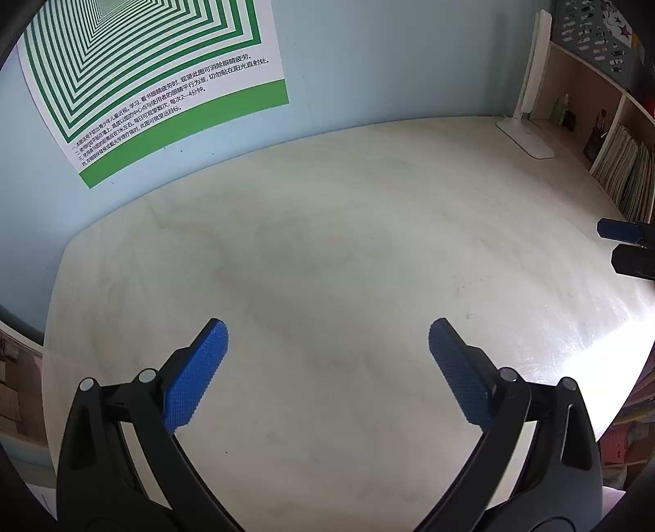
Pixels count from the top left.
less depth (the green striped poster at pixel (156,82) vs pixel (183,188)): The green striped poster at pixel (156,82).
d_depth(the white desk lamp at pixel (528,135), pixel (401,189)): 5.8 centimeters.
pixel (220,405) depth: 20.8 centimeters.
